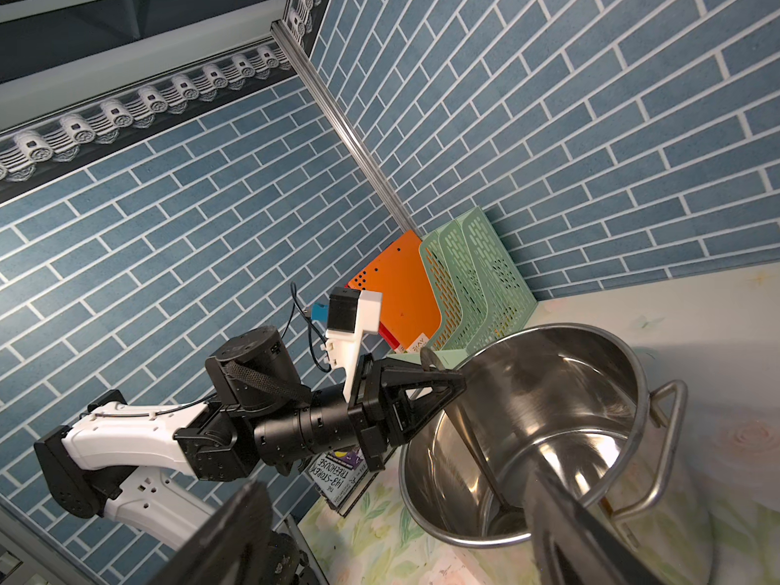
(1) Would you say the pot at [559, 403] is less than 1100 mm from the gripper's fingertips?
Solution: yes
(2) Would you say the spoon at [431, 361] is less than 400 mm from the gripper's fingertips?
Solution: yes
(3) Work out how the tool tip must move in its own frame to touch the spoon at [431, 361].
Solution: right by 40 mm / down by 109 mm / forward by 205 mm
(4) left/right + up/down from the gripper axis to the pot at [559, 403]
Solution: right by 233 mm / down by 237 mm
